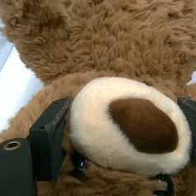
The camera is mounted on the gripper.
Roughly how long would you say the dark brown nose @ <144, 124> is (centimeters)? My estimate is 3.1 centimeters.
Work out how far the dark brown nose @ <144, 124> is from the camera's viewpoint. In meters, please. Around 0.078 meters.
